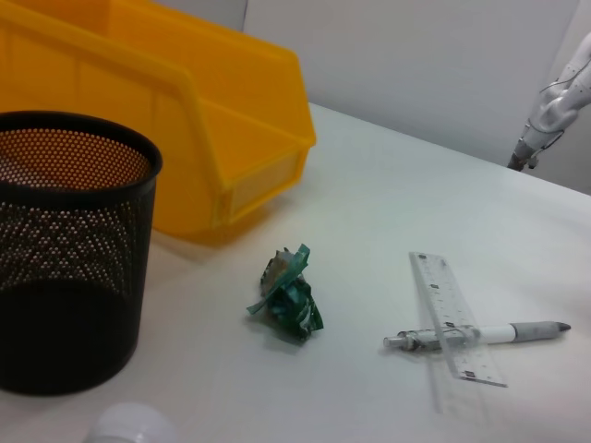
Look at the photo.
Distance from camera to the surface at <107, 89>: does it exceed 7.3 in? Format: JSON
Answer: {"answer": true}
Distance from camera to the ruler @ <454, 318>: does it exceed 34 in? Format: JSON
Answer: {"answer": false}
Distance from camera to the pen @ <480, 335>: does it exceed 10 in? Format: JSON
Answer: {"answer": true}
